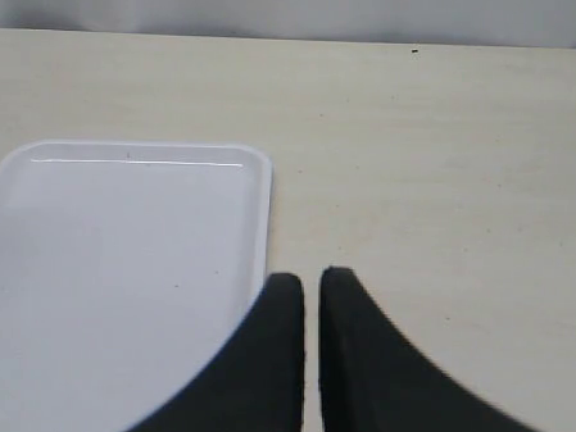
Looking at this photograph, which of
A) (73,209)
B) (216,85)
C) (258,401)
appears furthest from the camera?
(216,85)

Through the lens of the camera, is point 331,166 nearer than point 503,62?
Yes

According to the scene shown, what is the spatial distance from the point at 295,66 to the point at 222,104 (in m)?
0.11

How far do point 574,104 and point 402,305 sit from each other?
0.32m

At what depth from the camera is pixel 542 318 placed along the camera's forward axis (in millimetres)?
374

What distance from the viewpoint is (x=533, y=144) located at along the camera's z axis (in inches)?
20.52

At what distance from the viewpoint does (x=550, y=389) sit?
33.7 cm

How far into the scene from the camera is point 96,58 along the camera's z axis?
0.64 metres

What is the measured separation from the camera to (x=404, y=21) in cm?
66.9

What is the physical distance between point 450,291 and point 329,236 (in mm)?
87

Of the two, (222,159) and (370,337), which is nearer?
(370,337)

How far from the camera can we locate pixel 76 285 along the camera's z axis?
388mm

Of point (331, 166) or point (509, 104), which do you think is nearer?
point (331, 166)

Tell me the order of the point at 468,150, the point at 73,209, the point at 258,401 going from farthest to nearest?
the point at 468,150 → the point at 73,209 → the point at 258,401

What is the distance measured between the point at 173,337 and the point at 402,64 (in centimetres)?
40.1

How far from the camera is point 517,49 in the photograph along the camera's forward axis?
0.67 meters

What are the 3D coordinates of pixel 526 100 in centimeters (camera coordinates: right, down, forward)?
(22.0, -10.7, 58.1)

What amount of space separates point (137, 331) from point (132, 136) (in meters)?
0.21

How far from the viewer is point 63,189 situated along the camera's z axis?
462mm

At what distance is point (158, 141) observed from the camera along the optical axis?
490 mm

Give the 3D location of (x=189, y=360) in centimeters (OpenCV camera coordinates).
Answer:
(-5.3, 7.7, 34.6)

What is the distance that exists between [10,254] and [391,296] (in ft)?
0.79

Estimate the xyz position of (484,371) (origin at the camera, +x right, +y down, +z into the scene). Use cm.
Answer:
(10.4, 8.2, 34.5)
